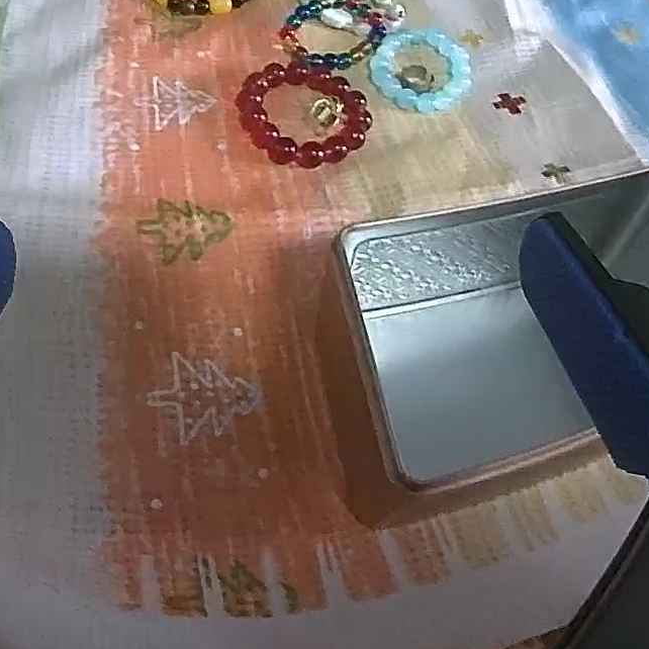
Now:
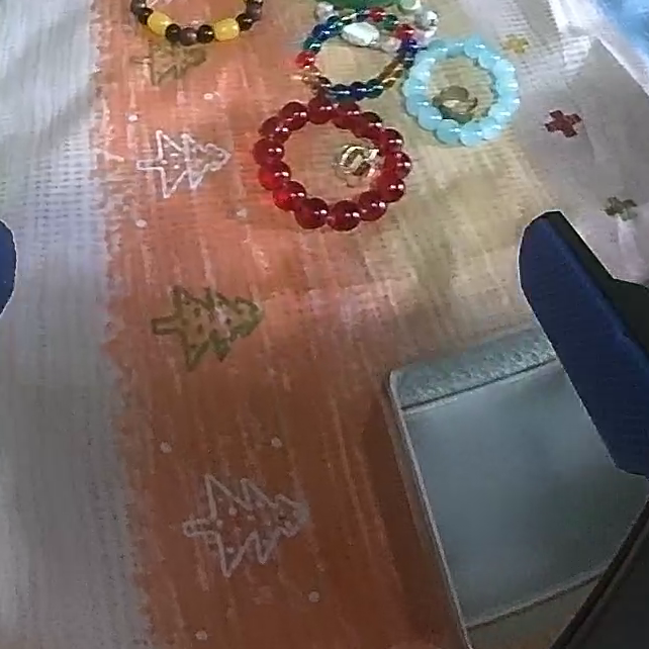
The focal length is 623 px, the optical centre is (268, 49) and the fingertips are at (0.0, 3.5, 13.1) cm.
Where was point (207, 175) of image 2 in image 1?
[195, 114]
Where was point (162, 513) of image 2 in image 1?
[130, 383]
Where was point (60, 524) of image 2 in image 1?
[34, 391]
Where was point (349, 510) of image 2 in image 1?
[299, 396]
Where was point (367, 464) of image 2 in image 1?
[317, 358]
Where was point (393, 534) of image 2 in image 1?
[337, 421]
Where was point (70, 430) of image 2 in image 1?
[53, 308]
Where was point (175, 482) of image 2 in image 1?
[145, 356]
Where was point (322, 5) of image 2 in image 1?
out of view
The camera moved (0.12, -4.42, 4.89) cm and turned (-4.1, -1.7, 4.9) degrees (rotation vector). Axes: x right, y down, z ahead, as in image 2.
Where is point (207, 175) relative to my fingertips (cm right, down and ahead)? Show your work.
Match in image 1: (195, 114)
Lens distortion: small
With the camera's turn undone = (195, 114) rotated by (4.1, 1.7, -4.9) degrees = (218, 74)
Disparity in y = 74 - 175 = -101 px
Pixels from centre = 74 - 49 = 25 px
Depth = (focal length * move down - pixels from centre * move ahead) / disparity = (623 * (-4.42) - 25 * 4.89) / (-101) = (-2753.66 - 122.25) / (-101) = -2875.91 / (-101) = 28.5 cm
Right of the camera = (x - centre x) * depth / focal length = (207 - 268) * 28.5 / 623 = -2.8 cm
Down from the camera = (y - centre y) * depth / focal length = (175 - 49) * 28.5 / 623 = 5.8 cm
Offset = (right, down, depth) - fingertips = (-2.8, 5.8, 28.5) - (0.0, 3.5, 13.1) = (-2.8, 2.3, 15.4) cm
Between the fingers? no
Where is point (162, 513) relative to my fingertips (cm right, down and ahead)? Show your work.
Match in image 1: (130, 383)
Lens distortion: too large to triangulate
Depth: about 16.9 cm
Right of the camera: about -3.7 cm
Down from the camera: about 16.0 cm
Offset = (right, down, depth) - fingertips = (-3.7, 16.0, 16.9) - (0.0, 3.5, 13.1) = (-3.7, 12.5, 3.8) cm
Between the fingers? no
